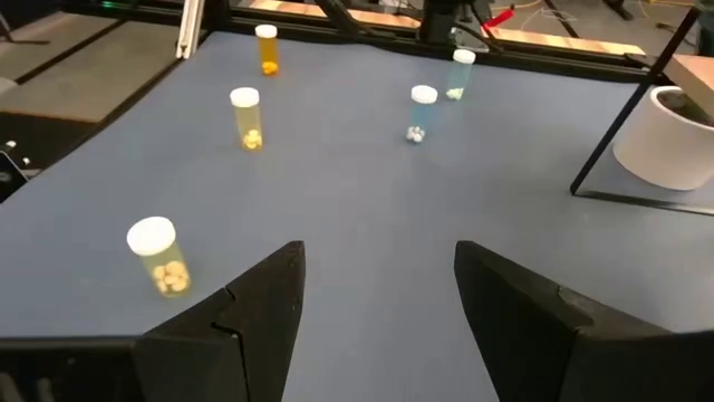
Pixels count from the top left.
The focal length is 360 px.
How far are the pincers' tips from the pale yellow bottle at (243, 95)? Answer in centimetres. About 29.7 cm.
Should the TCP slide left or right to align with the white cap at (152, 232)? Left.
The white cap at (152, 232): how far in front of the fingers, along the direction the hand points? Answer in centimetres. About 10.9 cm.
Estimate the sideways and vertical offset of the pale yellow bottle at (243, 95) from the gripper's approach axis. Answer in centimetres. 12.0 cm to the left, 2.6 cm up.
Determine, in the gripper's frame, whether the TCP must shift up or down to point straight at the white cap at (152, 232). Down.
